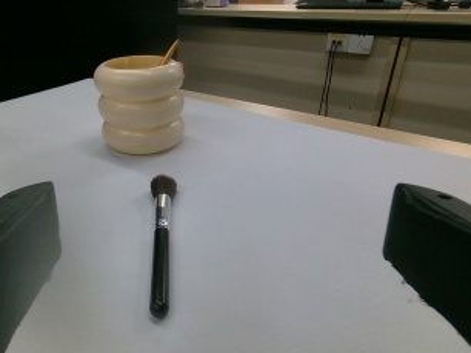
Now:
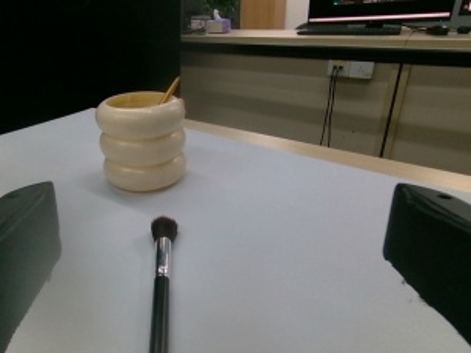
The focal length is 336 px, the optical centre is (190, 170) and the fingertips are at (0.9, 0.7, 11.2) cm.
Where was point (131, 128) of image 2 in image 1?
[130, 90]
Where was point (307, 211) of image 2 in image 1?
[304, 172]
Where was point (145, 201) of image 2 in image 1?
[144, 163]
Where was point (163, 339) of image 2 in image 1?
[164, 285]
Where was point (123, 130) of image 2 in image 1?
[122, 91]
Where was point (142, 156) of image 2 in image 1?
[140, 118]
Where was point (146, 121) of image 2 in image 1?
[145, 82]
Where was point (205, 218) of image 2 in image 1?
[203, 178]
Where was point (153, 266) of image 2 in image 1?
[153, 220]
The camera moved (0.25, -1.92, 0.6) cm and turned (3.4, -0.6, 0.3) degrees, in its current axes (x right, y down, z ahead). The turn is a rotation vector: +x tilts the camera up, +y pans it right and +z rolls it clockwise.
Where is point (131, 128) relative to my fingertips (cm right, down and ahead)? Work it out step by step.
Same point in image 1: (130, 90)
Lens distortion: small
Corrected for the turn = (130, 90) rotated by (-3.4, 0.6, -0.3) degrees = (134, 111)
Parallax in y = 111 - 128 = -17 px
Pixels from centre = 111 - 170 = -59 px
Depth = (focal length * move down - pixels from centre * move ahead) / parallax = (336 * (-1.92) - (-59) * 0.6) / (-17) = (-645.12 - (-35.4)) / (-17) = -609.72 / (-17) = 35.9 cm
Right of the camera = (x - centre x) * depth / focal length = (131 - 190) * 35.9 / 336 = -6.3 cm
Down from the camera = (y - centre y) * depth / focal length = (128 - 170) * 35.9 / 336 = -4.5 cm
From the fingertips = (right, down, depth) - fingertips = (-6.3, -4.5, 35.9) - (0.9, 0.7, 11.2) = (-7.2, -5.2, 24.7) cm
Is that point where the fingertips would close? no
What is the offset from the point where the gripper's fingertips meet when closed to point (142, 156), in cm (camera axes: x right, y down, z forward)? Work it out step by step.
Same point in image 1: (140, 118)
Lens distortion: small
Corrected for the turn = (140, 118) rotated by (-3.4, 0.6, -0.3) degrees = (144, 139)
Parallax in y = 139 - 156 = -17 px
Pixels from centre = 139 - 170 = -31 px
Depth = (focal length * move down - pixels from centre * move ahead) / parallax = (336 * (-1.92) - (-31) * 0.6) / (-17) = (-645.12 - (-18.6)) / (-17) = -626.52 / (-17) = 36.9 cm
Right of the camera = (x - centre x) * depth / focal length = (142 - 190) * 36.9 / 336 = -5.3 cm
Down from the camera = (y - centre y) * depth / focal length = (156 - 170) * 36.9 / 336 = -1.5 cm
From the fingertips = (right, down, depth) - fingertips = (-5.3, -1.5, 36.9) - (0.9, 0.7, 11.2) = (-6.2, -2.2, 25.7) cm
Is that point where the fingertips would close? no
